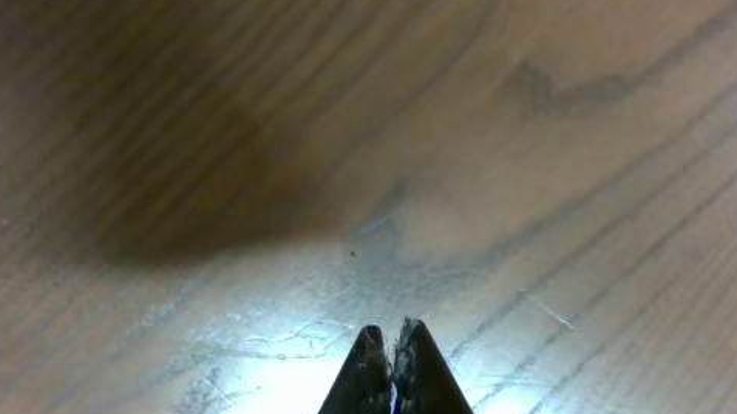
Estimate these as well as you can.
I'd like the distance from the camera to the point at 51,107. (Unit: cm)
13.3 cm
Guess how far the point at 37,201 is from the lens. (Unit: cm)
13.5 cm
Does the point at 362,390 appear closer to the camera than the point at 614,234 in this picture? Return a boolean.
true
